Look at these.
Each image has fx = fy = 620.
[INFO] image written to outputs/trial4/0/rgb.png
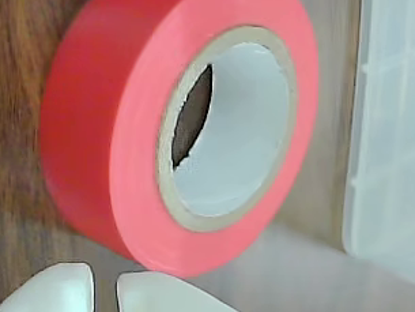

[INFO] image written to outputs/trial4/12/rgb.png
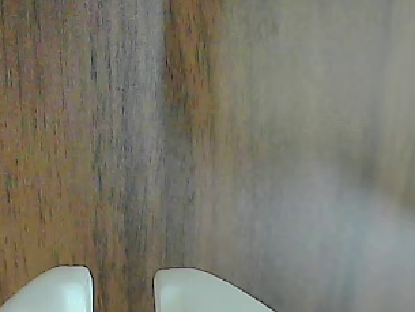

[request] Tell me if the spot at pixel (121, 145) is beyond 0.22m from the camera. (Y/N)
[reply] N
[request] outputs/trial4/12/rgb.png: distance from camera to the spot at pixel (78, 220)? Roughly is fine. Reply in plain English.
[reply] The spot at pixel (78, 220) appears at a camera distance of 0.13m.
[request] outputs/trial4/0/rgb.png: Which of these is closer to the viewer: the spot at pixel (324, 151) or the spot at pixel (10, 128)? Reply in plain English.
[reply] From the camera's viewpoint, the closer of the spot at pixel (324, 151) and the spot at pixel (10, 128) is the spot at pixel (10, 128).
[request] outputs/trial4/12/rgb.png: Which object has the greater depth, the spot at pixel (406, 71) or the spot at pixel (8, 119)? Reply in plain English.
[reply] In terms of distance to the camera, between the spot at pixel (406, 71) and the spot at pixel (8, 119) the larger belongs to the spot at pixel (406, 71).
